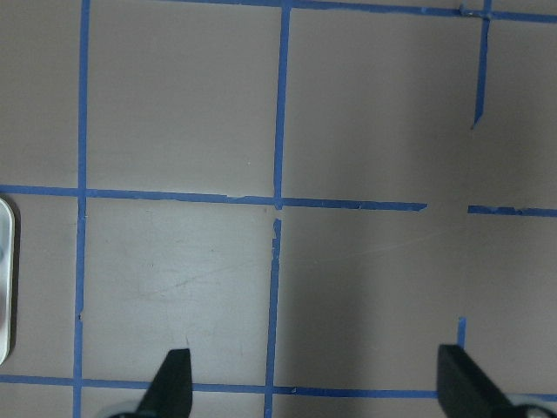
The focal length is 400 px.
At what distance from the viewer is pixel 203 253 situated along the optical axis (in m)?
0.501

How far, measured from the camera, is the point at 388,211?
0.502 meters

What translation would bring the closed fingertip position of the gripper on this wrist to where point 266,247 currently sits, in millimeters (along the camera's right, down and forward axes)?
(-30, -11, 342)

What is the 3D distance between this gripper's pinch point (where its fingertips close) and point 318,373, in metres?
0.383

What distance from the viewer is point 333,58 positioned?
0.491m

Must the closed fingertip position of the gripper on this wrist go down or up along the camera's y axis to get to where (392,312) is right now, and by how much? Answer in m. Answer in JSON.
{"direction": "down", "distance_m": 0.071}

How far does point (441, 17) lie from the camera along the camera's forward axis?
0.490 meters

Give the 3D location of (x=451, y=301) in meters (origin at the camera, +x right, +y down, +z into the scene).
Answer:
(0.215, 0.115, 0.509)

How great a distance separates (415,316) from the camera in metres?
0.510

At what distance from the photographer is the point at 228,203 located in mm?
498

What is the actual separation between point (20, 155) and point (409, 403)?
57.6 centimetres

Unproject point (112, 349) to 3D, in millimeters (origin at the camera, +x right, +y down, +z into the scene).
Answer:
(-211, 174, 506)

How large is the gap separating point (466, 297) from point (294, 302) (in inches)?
8.57

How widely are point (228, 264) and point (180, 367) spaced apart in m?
0.372

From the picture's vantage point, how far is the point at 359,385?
513 mm

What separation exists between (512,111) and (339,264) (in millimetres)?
284

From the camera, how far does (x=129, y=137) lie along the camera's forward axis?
0.492 metres

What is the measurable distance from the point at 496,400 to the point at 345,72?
17.36 inches

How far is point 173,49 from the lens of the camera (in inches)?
19.15

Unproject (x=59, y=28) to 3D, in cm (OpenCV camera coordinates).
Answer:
(-26.6, -21.9, 48.3)

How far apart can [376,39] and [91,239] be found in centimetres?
42.5

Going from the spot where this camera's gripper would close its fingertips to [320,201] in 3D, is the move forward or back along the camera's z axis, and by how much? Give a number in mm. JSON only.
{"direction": "forward", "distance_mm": 340}
